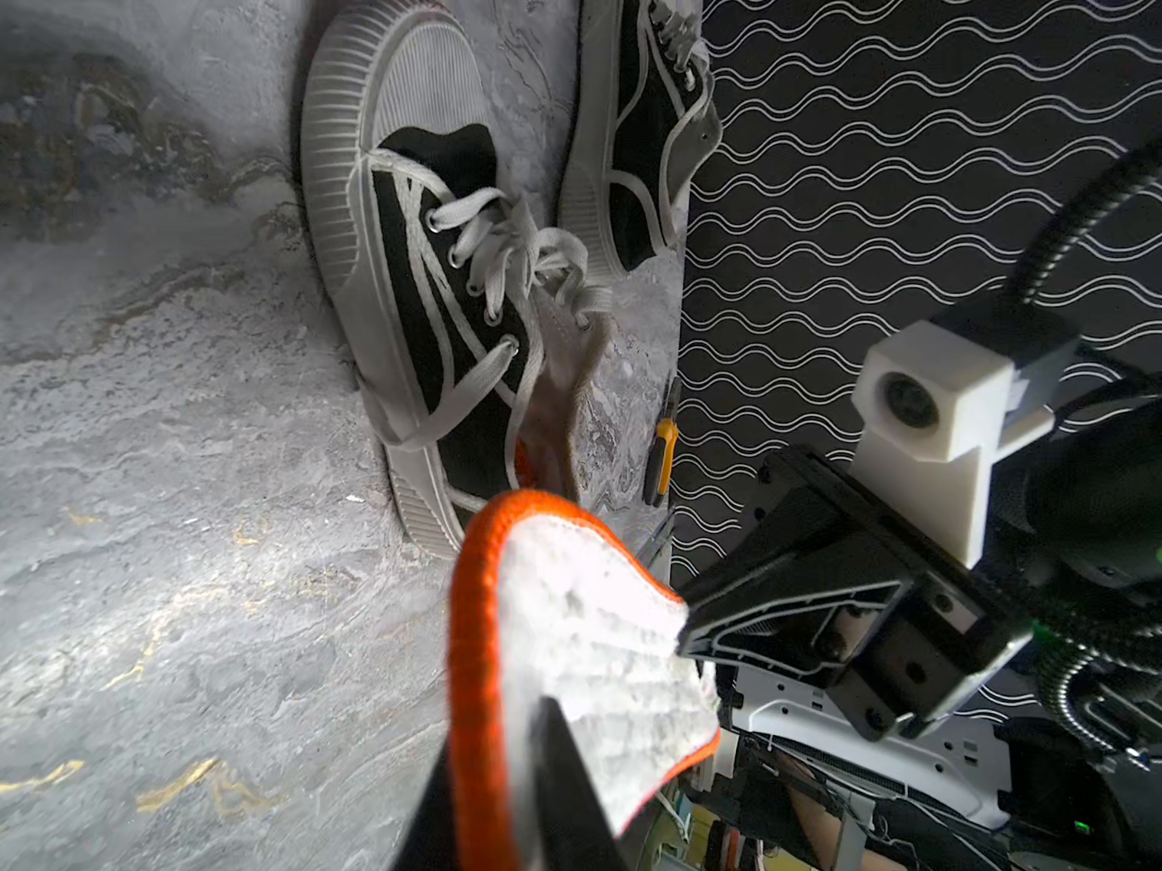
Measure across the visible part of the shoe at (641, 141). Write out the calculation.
Real size ≈ 10.7 cm
Endpoints: (574, 133), (713, 150)
Size in pixels = √((713 - 574)² + (150 - 133)²) = 140 px
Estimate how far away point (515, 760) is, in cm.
7.1
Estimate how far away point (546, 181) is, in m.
0.360
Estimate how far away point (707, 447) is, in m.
0.778
